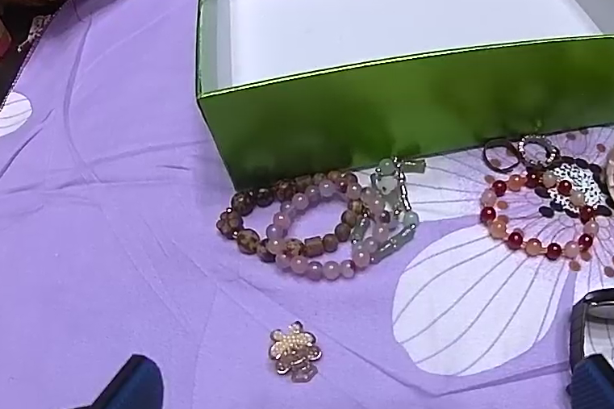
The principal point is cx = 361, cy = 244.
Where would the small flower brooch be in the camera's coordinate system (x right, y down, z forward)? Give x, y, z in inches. [-1.2, 2.2, 8.0]
